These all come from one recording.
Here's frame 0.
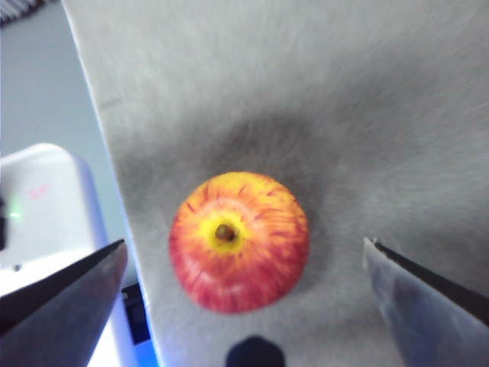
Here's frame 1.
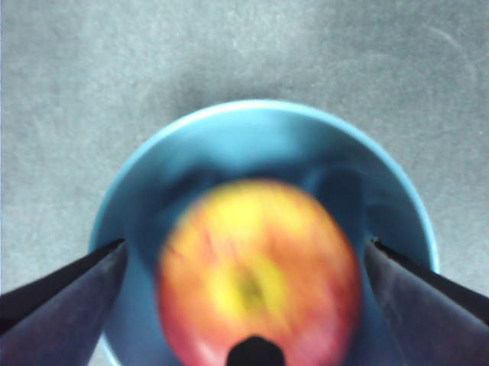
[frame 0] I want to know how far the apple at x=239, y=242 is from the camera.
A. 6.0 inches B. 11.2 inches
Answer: A.
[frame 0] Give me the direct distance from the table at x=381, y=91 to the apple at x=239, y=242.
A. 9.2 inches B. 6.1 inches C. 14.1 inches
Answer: B.
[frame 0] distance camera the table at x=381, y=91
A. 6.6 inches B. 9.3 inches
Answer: B.
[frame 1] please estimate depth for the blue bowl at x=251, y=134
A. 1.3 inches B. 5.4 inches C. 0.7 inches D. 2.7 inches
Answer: B.
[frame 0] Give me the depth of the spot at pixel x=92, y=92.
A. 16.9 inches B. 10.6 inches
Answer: B.
